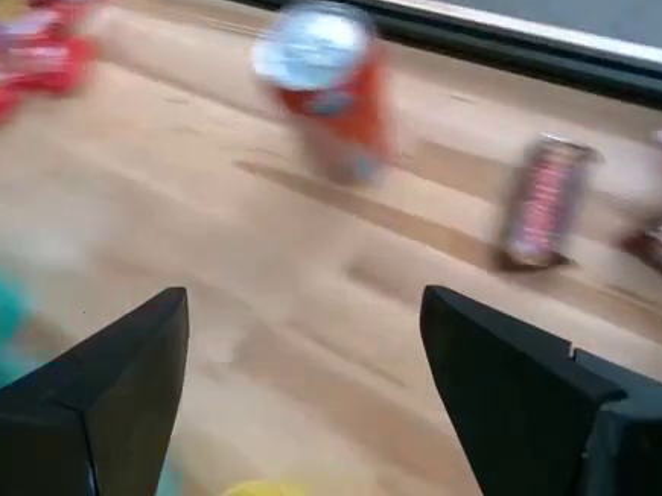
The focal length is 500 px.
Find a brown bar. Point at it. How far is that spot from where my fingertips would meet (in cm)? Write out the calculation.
Where the fingertips would meet: pixel (313, 305), depth ≈ 10.9 cm
Brown bar: pixel (542, 198), depth ≈ 30.4 cm
Forward = object depth - fingertip depth = 30.4 - 10.9 = 19.5 cm
Right of the fingertips ≈ 16.1 cm
Down from the fingertips ≈ -3.3 cm
Distance = √(forward² + right² + down²) = √(19.5² + 16.1² + (-3.3)²) = 25.5 cm
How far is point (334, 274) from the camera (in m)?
0.34
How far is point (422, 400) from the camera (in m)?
0.30
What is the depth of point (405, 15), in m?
0.38
